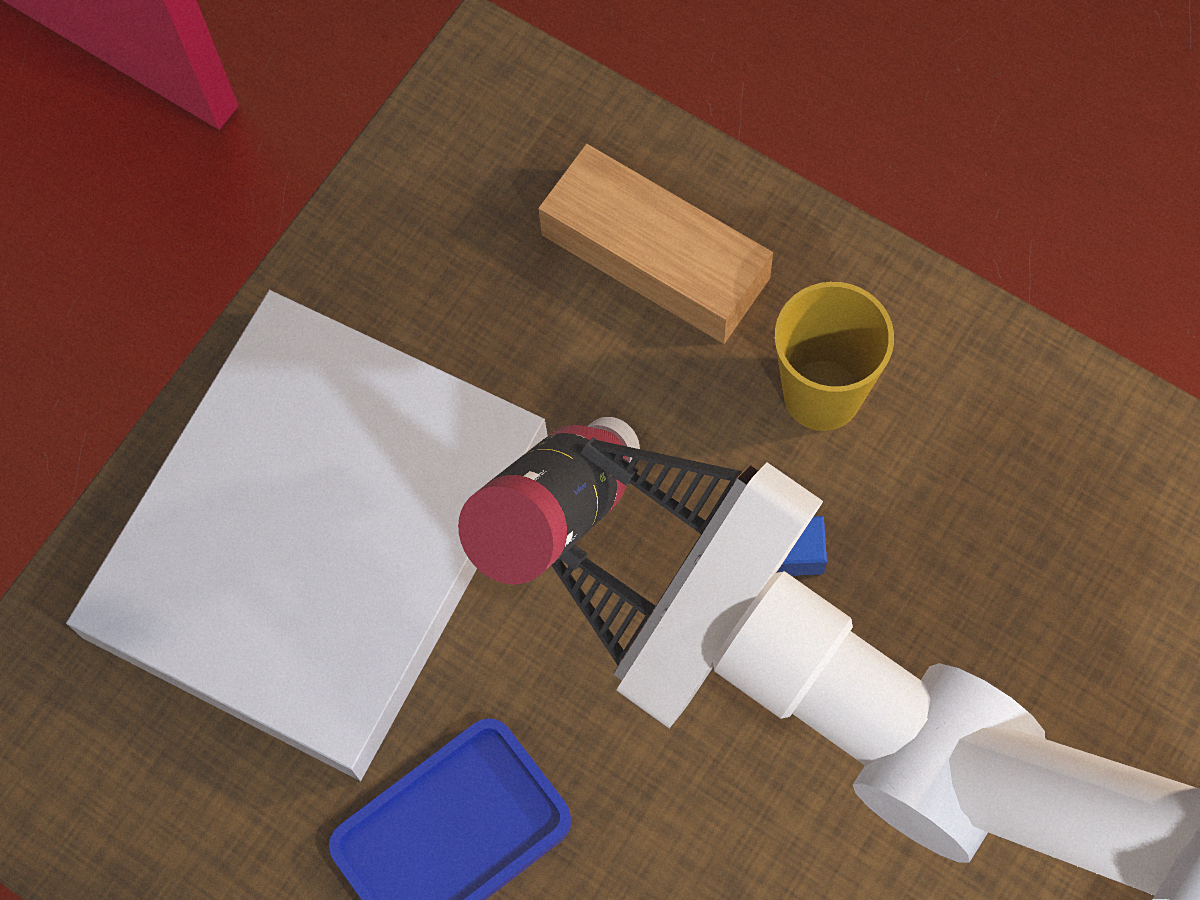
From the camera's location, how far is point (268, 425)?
3.802ft

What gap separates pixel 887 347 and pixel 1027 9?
126.3 centimetres

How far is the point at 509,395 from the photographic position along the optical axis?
119.8cm

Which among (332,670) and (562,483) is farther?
(332,670)

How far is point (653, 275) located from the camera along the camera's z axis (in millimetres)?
1181

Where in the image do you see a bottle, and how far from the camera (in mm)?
[542,503], 884 mm

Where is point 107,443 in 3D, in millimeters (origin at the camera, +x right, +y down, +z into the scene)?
(-514, -7, 2108)

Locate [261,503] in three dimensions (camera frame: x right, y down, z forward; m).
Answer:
(-0.191, 0.030, 1.143)

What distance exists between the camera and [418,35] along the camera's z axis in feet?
7.418

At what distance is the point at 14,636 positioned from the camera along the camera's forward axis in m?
1.158

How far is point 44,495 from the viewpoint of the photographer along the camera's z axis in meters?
2.091

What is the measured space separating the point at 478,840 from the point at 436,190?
0.400m

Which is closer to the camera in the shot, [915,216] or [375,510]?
[375,510]

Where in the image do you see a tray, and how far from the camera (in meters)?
[454,823], 1.111 meters

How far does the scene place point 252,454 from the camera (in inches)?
45.40

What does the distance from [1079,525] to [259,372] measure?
0.481 metres

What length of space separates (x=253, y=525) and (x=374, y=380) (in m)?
0.109

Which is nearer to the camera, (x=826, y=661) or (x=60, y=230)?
(x=826, y=661)

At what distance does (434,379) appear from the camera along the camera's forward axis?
45.88 inches
